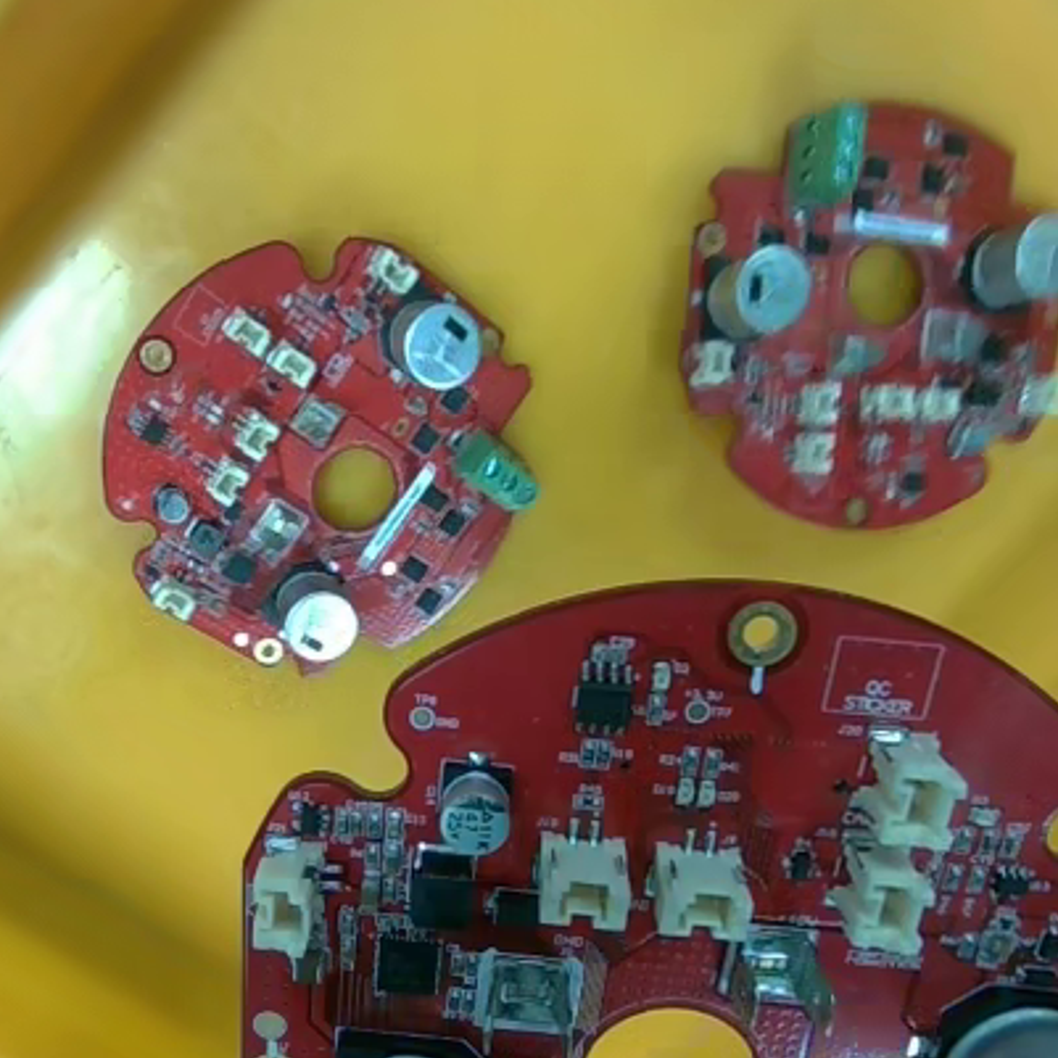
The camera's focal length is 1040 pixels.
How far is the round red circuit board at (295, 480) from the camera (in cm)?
21.9
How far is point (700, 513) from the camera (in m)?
0.248
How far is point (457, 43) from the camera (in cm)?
20.6
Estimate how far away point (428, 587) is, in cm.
24.3
